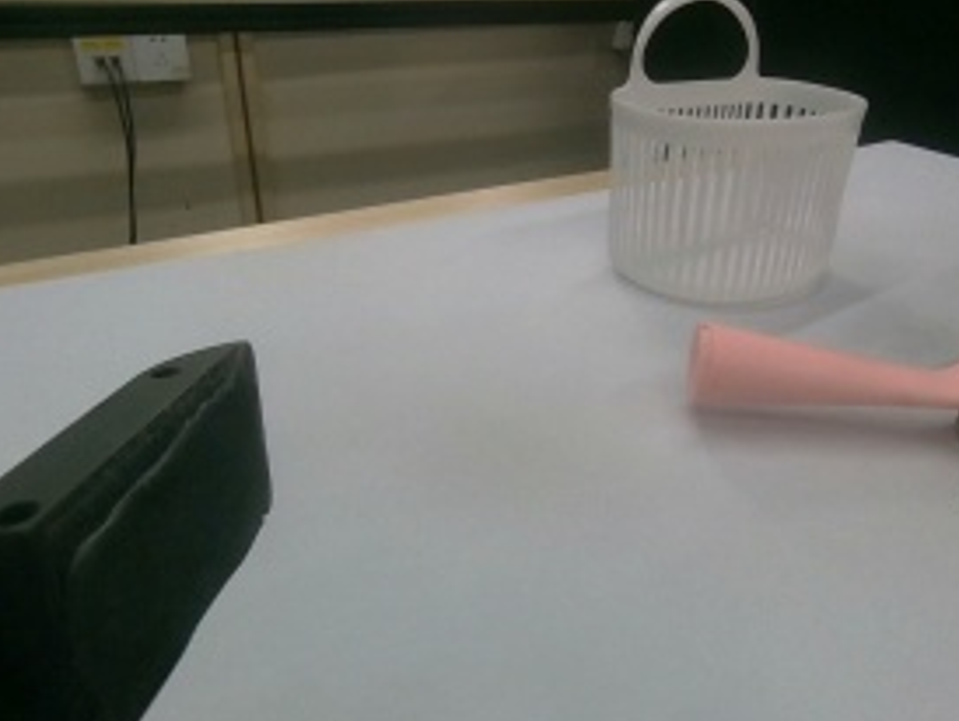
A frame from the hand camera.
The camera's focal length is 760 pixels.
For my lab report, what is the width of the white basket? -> The white basket: about 12 cm.
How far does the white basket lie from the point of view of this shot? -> The white basket sits about 34 cm away.
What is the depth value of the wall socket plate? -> Close to 126 cm.
